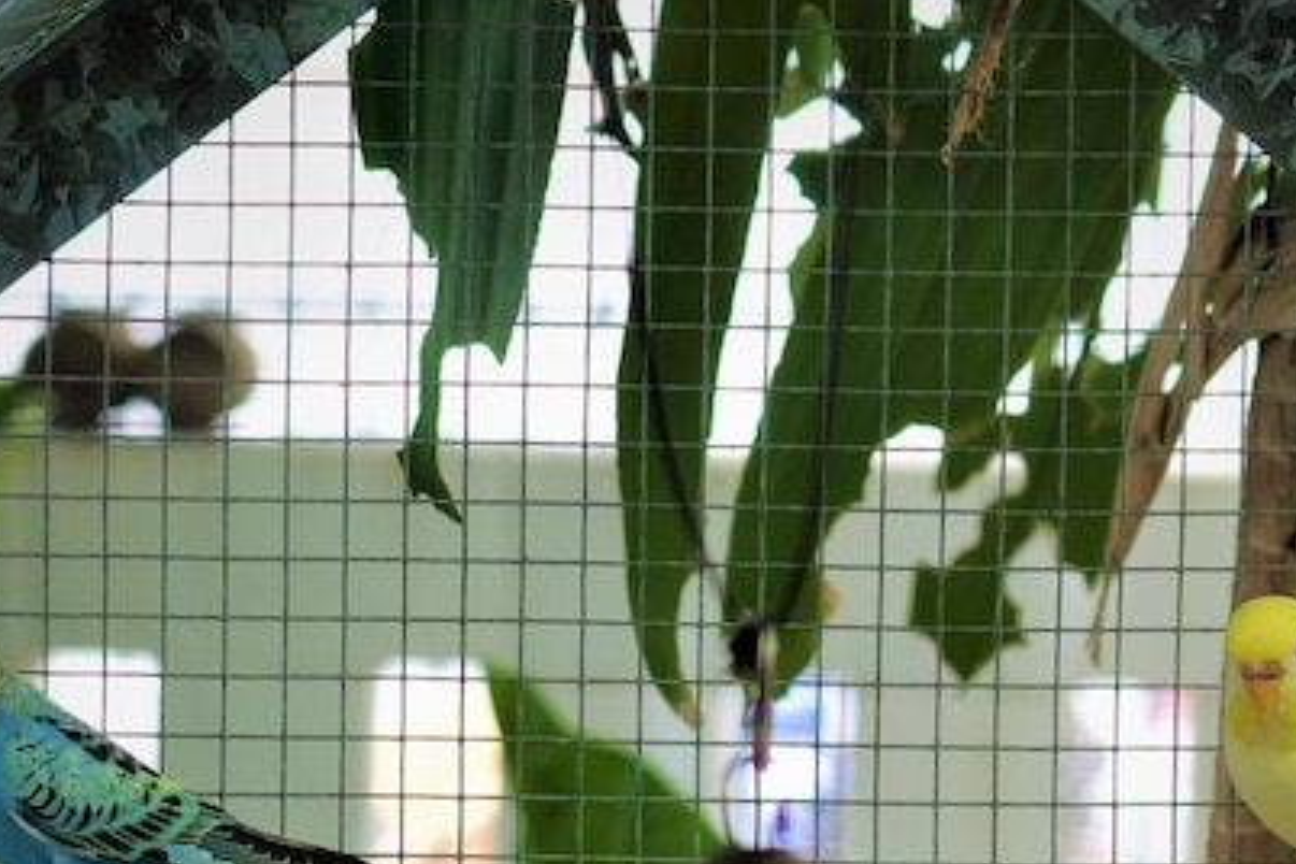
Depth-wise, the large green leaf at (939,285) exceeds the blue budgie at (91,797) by 8.0 inches.
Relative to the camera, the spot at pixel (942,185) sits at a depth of 40.9 inches.
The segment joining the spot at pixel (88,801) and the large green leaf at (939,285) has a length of 12.5 inches.
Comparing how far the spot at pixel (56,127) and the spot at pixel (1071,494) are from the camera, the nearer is the spot at pixel (56,127).
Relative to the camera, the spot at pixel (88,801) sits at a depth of 33.4 inches.
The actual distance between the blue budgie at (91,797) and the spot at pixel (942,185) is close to 12.6 inches.
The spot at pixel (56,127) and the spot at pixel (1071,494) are 18.2 inches apart.
